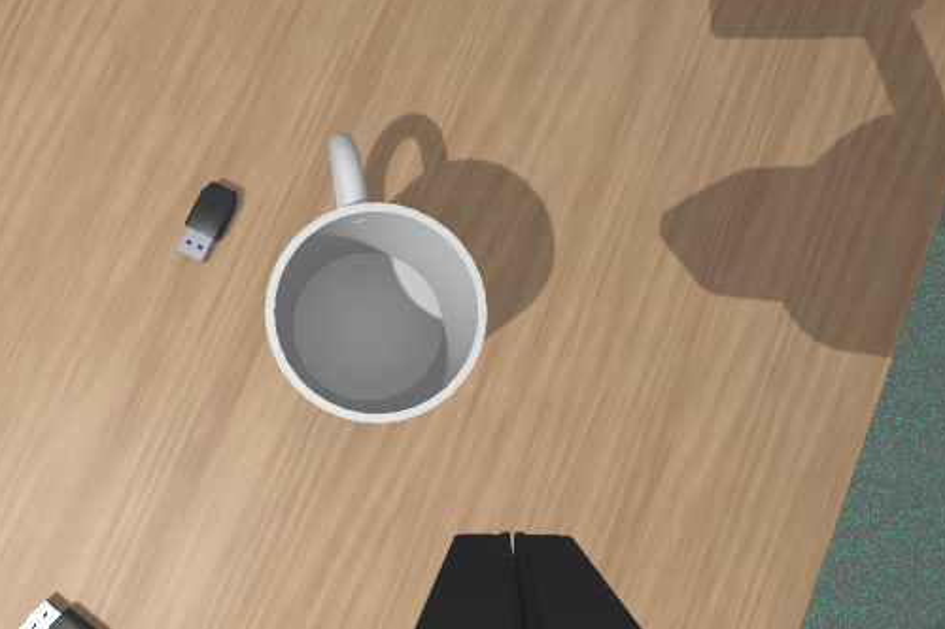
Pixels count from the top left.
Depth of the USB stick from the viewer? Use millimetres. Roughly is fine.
290
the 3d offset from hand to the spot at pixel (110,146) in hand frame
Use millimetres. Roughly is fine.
left 162 / up 33 / forward 220
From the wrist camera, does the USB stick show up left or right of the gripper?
left
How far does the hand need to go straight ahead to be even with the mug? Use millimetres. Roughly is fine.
204
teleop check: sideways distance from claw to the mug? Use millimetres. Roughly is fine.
left 44
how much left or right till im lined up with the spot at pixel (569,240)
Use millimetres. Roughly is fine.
right 50
